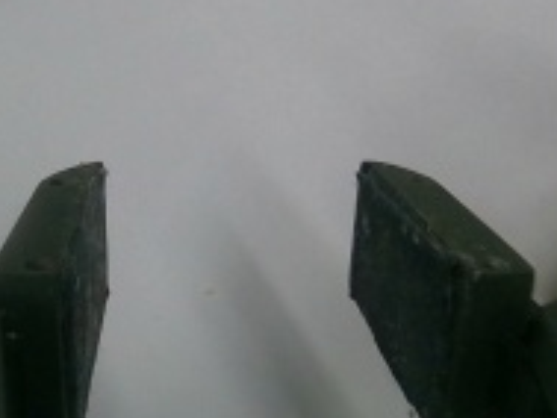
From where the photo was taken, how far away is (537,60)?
0.591 feet

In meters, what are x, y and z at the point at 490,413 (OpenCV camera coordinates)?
(0.024, 0.023, 0.078)

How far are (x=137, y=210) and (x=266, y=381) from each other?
5.5cm

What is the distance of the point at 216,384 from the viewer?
144 millimetres

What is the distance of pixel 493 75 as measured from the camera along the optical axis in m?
0.18

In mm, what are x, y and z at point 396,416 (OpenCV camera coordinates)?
(24, 43, 140)

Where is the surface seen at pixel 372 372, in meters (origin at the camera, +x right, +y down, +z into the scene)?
(0.020, 0.035, 0.144)

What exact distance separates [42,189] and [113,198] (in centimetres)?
7.5

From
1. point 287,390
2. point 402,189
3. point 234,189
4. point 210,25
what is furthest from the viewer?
point 210,25

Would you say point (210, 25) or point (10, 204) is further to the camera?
point (210, 25)

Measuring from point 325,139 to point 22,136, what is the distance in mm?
87

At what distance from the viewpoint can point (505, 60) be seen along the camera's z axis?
0.18 meters

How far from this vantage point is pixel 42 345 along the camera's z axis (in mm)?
70

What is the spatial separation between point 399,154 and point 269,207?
3.6 centimetres

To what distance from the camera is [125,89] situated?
183mm

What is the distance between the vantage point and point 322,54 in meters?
0.18

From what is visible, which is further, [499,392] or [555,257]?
[555,257]

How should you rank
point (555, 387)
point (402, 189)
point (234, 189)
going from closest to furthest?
1. point (555, 387)
2. point (402, 189)
3. point (234, 189)

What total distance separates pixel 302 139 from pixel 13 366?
11.6 cm

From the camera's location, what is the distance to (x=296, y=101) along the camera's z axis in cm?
17.8

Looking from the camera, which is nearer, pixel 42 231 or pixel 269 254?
pixel 42 231

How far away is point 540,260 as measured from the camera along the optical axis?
15.4 centimetres

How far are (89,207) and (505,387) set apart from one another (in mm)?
58
